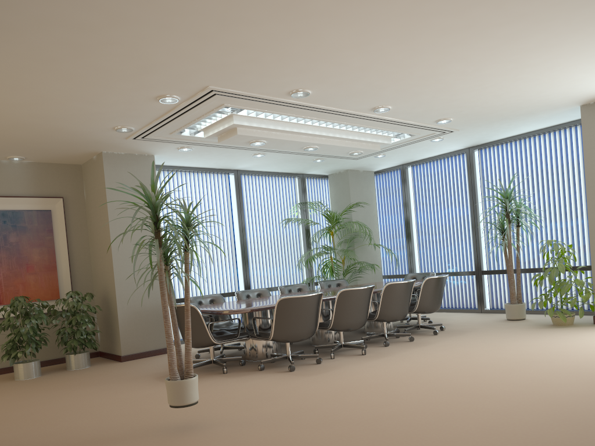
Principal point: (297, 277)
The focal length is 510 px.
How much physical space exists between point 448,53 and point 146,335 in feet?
18.1

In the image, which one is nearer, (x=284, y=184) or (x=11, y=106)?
(x=11, y=106)

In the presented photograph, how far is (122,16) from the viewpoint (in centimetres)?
360

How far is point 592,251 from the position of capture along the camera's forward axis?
23.4 ft

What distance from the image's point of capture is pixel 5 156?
7.15 metres

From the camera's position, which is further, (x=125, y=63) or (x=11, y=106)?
(x=11, y=106)

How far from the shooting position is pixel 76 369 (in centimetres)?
710

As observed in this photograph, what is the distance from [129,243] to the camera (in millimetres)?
7543

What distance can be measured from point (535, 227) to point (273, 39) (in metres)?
6.29

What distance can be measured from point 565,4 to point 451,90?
1.94 m

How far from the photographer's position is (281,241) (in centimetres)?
1031

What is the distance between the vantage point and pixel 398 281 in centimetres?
671

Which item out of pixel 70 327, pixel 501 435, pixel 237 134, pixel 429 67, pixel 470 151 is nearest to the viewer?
pixel 501 435

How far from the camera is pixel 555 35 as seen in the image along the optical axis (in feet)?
15.1

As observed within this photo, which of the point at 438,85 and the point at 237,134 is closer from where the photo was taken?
the point at 438,85

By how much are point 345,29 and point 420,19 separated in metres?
0.60

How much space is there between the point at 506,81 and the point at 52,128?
5270 millimetres

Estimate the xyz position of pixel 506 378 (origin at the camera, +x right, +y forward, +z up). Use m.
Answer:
(1.90, 4.67, -0.92)

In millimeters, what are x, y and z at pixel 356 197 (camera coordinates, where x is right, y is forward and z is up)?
(1227, 10659, 1672)

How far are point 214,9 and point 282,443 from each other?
306 cm

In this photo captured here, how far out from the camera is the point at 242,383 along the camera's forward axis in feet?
17.6

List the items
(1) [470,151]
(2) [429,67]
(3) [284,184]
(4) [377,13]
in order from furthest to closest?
(3) [284,184] → (1) [470,151] → (2) [429,67] → (4) [377,13]

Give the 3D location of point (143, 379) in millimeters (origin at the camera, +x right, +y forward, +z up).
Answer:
(-1808, 6027, -1201)
